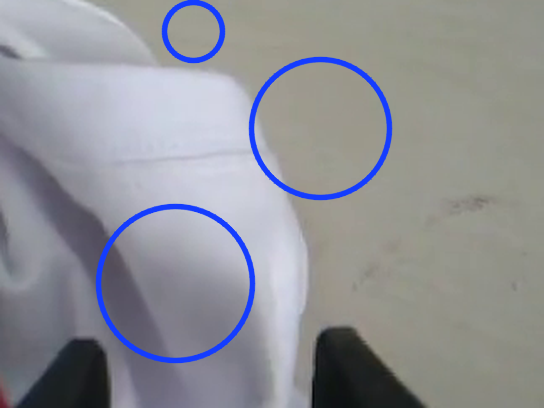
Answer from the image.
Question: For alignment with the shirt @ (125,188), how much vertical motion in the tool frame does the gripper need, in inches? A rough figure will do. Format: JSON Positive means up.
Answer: {"up_in": 1}

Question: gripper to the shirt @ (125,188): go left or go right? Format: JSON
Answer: {"result": "left"}

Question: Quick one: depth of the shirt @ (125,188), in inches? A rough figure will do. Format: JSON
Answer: {"result_in": 5}

